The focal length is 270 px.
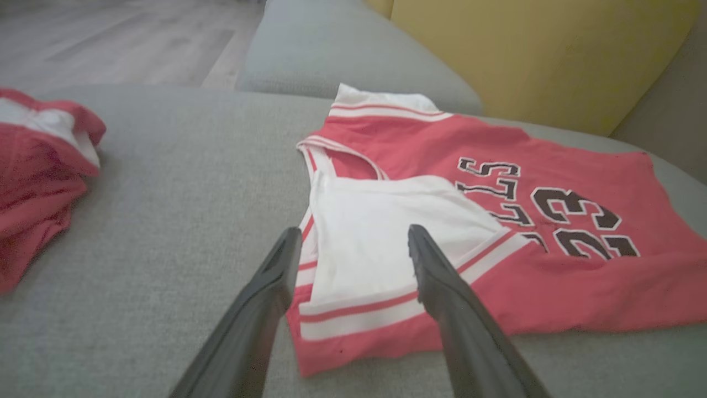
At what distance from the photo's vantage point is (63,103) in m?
0.165

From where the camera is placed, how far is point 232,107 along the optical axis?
307mm

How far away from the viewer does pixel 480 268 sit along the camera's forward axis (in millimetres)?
168

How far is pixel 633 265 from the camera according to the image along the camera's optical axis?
0.189 metres

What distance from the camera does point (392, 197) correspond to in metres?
0.202

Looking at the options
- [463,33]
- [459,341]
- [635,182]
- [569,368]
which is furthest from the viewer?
[463,33]

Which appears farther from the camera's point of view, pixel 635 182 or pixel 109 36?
pixel 109 36

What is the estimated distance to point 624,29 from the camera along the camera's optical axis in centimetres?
46.7

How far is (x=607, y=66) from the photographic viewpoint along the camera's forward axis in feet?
1.677

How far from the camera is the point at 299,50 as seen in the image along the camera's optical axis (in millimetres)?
570

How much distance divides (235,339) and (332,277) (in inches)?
3.55

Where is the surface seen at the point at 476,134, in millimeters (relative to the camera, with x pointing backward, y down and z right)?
(-293, -84, 135)

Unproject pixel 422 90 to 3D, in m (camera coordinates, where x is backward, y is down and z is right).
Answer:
(-0.567, -0.255, 0.147)

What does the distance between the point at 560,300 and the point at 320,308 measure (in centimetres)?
14.9

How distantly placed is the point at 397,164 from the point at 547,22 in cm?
55.9

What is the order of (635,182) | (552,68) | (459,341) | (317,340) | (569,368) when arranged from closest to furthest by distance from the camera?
(459,341) → (317,340) → (569,368) → (635,182) → (552,68)

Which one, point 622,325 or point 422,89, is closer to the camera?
point 622,325

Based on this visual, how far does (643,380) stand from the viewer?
15.7 cm

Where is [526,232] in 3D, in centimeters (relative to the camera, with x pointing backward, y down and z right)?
(-21.4, 1.7, 13.9)

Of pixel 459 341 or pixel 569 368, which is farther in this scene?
pixel 569 368

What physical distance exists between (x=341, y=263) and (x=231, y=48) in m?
1.934

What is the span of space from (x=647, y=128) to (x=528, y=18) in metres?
0.385

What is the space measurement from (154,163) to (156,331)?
0.141m
